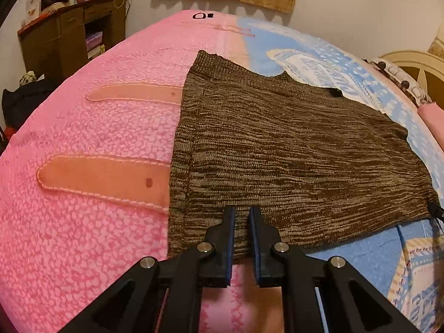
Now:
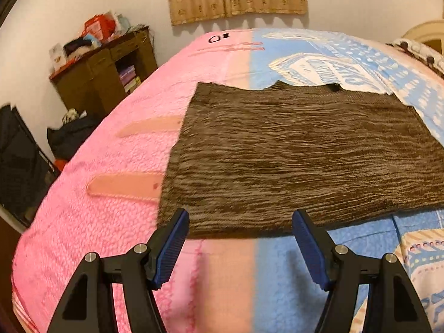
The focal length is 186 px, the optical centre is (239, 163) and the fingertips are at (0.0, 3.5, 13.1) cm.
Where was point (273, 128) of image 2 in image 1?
[293, 122]
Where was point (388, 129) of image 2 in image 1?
[384, 143]
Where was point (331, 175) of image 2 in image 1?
[356, 182]
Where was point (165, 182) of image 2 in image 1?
[177, 182]
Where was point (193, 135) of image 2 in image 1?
[206, 114]
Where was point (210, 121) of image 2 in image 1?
[222, 100]
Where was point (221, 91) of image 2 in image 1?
[226, 67]
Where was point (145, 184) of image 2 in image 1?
[132, 177]
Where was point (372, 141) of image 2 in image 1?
[380, 153]
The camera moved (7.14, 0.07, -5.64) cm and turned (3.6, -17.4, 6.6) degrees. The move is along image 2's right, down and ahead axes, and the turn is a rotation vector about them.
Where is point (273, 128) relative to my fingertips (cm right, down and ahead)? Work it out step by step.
In image 1: (293, 122)
Lens distortion: small
Corrected for the turn = (293, 122) rotated by (-3.6, 17.4, -6.6) degrees = (356, 119)
Shift in x = 356 - 273 = 83 px
Pixels from centre = 356 - 239 = 117 px
Depth = (focal length * move right - pixels from centre * move ahead) / shift = (186 * 7.14 - 117 * (-5.64)) / 83 = (1328.04 - (-659.88)) / 83 = 1987.92 / 83 = 24.0 cm
Right of the camera ≈ 4.6 cm
Down from the camera ≈ -4.6 cm
From the fingertips = (right, down, depth) - fingertips = (4.6, -4.6, 24.0) - (0.0, 3.5, 13.1) = (4.6, -8.1, 10.9) cm
Between the fingers? no
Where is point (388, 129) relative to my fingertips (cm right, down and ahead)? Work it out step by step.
In image 1: (384, 143)
Lens distortion: too large to triangulate
Depth by eye ≈ 20.6 cm
Right of the camera ≈ 22.2 cm
Down from the camera ≈ -5.0 cm
From the fingertips = (right, down, depth) - fingertips = (22.2, -5.0, 20.6) - (0.0, 3.5, 13.1) = (22.2, -8.5, 7.5) cm
Between the fingers? no
